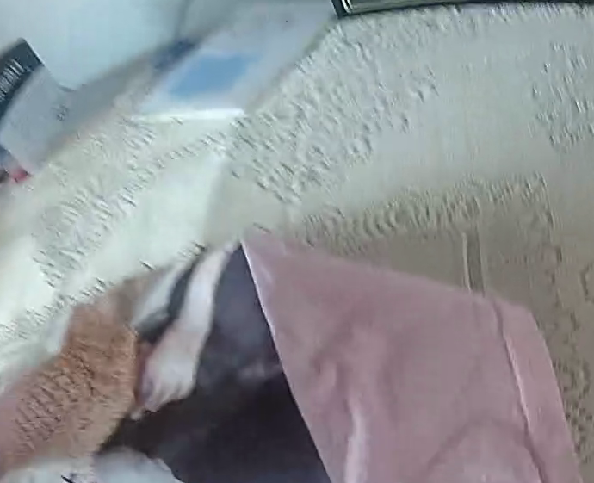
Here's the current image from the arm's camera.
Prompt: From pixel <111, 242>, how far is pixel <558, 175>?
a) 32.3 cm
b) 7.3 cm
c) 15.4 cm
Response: a

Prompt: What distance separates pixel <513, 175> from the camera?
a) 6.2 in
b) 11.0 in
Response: b

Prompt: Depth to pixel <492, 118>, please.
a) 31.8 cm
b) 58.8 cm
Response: a

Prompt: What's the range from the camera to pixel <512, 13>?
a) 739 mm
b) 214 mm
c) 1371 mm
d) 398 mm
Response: d

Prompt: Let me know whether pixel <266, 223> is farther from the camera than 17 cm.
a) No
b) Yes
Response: b

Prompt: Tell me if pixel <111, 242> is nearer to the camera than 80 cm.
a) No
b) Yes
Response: b

